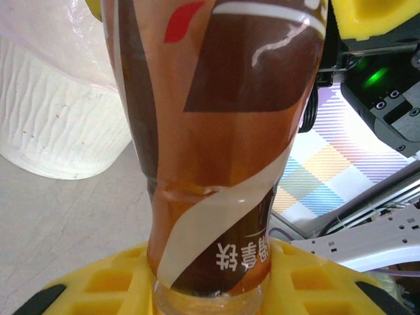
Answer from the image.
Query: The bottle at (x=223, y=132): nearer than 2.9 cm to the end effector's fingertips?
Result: No.
